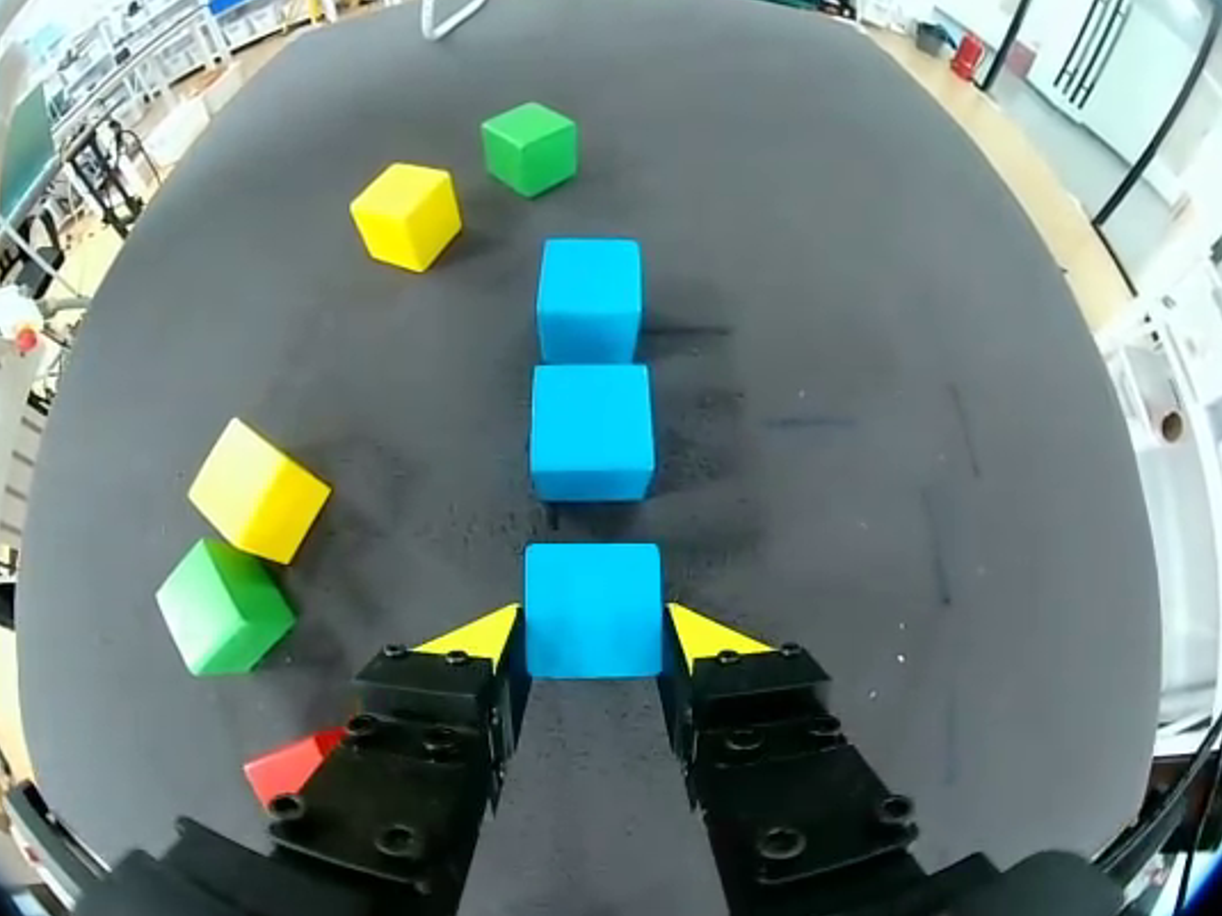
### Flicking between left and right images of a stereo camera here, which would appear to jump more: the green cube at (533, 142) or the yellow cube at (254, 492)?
The yellow cube

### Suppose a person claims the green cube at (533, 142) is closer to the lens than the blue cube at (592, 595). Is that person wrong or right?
Wrong

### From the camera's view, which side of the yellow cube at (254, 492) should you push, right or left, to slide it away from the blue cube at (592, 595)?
Right

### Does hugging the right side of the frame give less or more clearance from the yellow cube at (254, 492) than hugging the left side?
More

